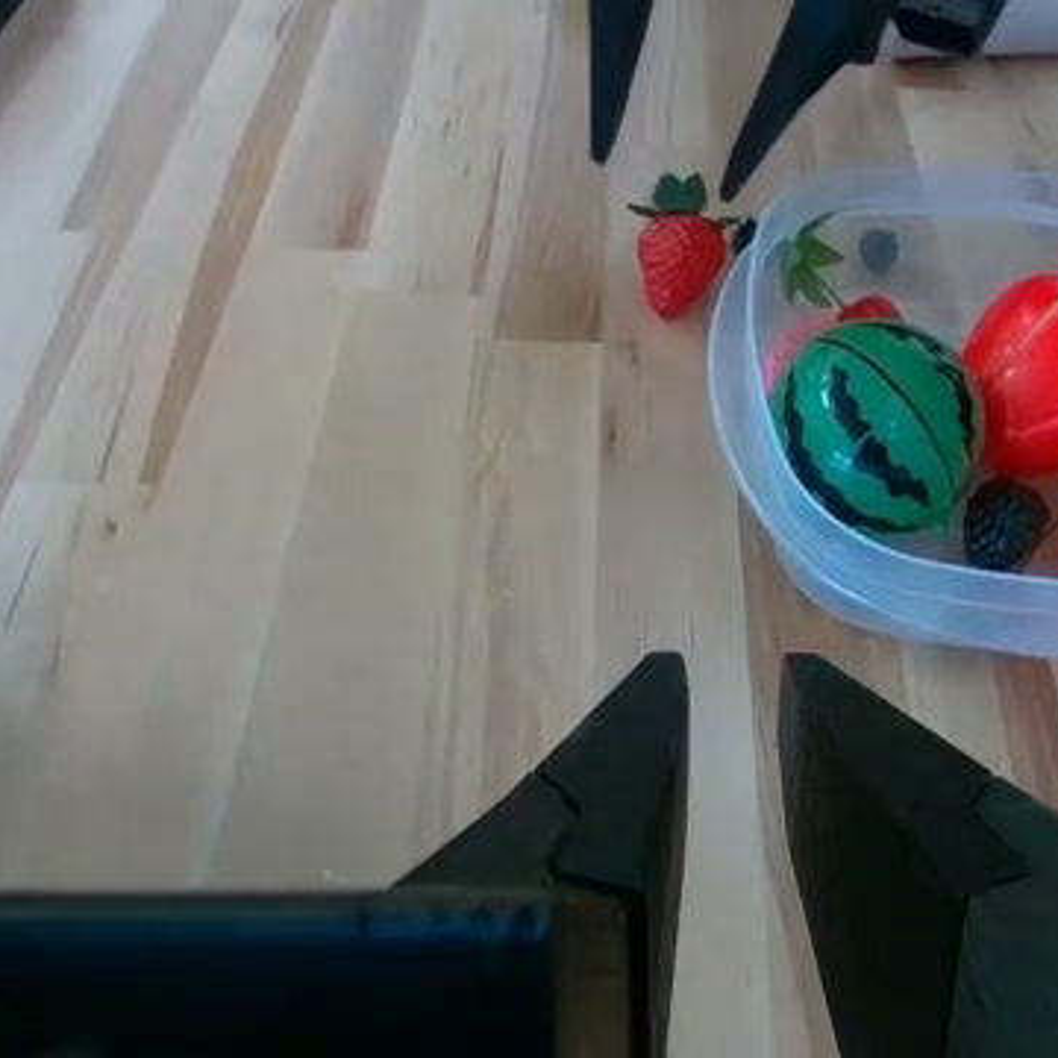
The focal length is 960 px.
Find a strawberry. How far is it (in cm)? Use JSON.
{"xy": [686, 236], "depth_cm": 33.1}
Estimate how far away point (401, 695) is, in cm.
25.6
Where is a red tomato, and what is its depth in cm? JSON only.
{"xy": [1056, 354], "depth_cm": 25.5}
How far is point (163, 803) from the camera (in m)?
0.236
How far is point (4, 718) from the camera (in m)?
0.246
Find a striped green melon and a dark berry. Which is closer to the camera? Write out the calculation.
Striped green melon: pixel (874, 398), depth ≈ 24.1 cm
Dark berry: pixel (1003, 515), depth ≈ 26.6 cm
Depths: 24.1 < 26.6
Answer: striped green melon
